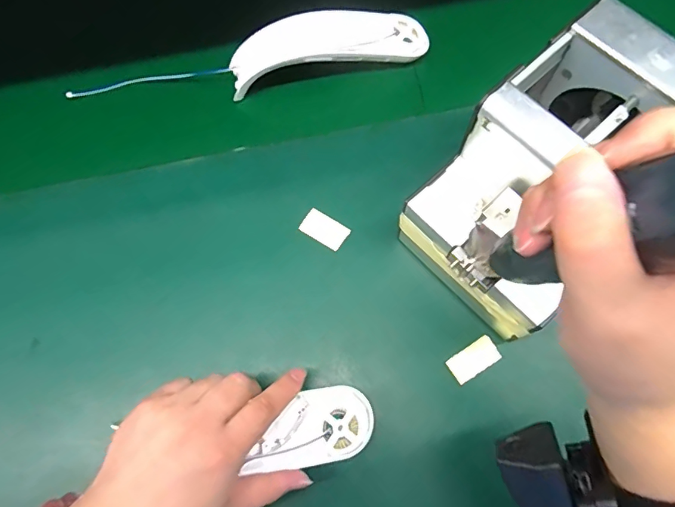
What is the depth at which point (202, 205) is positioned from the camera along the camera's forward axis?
43.0cm

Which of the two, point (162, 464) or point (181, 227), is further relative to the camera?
point (181, 227)

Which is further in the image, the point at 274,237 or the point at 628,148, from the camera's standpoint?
the point at 274,237

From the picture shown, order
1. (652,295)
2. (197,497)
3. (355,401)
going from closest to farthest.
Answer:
1. (652,295)
2. (197,497)
3. (355,401)

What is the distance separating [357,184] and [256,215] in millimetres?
96

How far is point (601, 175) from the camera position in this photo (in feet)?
0.482

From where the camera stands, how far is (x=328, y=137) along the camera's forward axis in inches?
17.41

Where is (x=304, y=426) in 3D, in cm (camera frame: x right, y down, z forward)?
(-2.4, 12.4, 33.5)

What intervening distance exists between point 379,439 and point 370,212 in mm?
189

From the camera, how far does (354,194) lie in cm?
42.2

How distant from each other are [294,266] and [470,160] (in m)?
0.174

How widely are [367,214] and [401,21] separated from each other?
0.203m

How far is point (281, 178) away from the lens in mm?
426

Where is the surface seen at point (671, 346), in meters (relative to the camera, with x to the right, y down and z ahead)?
(0.114, 0.031, 0.159)

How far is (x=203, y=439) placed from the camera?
29.0 cm

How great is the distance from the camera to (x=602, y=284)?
14.5cm

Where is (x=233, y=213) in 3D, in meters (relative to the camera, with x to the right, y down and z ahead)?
(-0.095, -0.037, 0.427)

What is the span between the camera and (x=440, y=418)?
0.367 metres

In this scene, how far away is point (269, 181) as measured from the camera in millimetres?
426

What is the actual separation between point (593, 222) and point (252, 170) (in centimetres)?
33.1

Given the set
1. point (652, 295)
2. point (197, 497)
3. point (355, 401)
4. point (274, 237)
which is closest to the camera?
point (652, 295)

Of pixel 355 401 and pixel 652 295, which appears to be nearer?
pixel 652 295

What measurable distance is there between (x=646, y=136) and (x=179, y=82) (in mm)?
438
